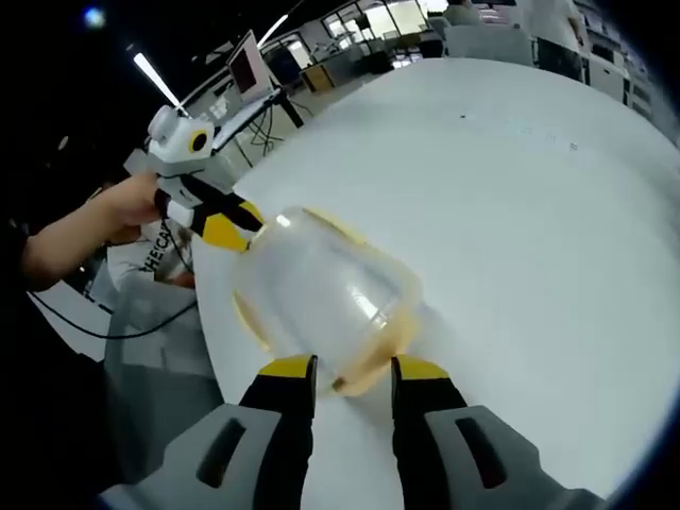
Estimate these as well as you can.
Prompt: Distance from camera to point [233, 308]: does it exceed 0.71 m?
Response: no

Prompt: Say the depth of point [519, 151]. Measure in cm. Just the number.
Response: 22.5

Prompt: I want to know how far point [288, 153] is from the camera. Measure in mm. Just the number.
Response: 532

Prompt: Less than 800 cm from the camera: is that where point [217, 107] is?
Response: yes

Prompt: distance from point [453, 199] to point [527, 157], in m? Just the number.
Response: 0.145

